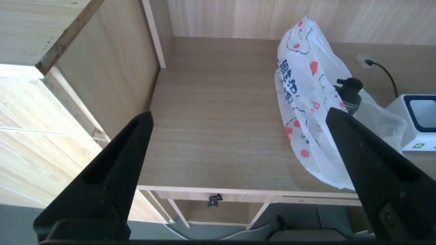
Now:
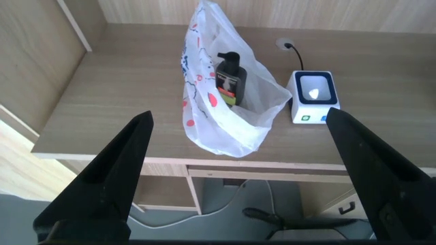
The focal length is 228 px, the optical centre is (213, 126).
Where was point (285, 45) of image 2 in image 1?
[366, 61]
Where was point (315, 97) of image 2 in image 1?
[431, 124]
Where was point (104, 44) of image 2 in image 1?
[176, 60]
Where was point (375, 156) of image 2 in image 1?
on the gripper
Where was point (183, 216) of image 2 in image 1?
[231, 232]
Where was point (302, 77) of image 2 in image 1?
[412, 102]
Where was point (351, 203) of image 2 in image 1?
hidden
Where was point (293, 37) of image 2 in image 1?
[371, 53]
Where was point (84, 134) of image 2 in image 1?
[183, 163]
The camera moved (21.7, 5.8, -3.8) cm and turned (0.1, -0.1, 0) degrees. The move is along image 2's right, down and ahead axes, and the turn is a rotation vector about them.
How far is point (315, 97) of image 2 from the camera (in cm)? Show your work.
Match in image 1: (431, 124)
Lens distortion: too large to triangulate
Depth by eye ≈ 48.1 cm
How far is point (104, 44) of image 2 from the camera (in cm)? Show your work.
Match in image 1: (176, 60)
Lens distortion: small
Corrected for the turn = (176, 60) rotated by (-0.1, 0.1, 0) degrees = (176, 60)
Disparity in x = 176 - 104 = 72 px
Pixels from centre = 176 - 213 = -37 px
Depth = (focal length × move right - pixels from centre × move ahead) / disparity = (228 × 21.7 - (-37) × (-3.8)) / 72 = (4947.6 - 140.6) / 72 = 4807 / 72 = 66.8 cm
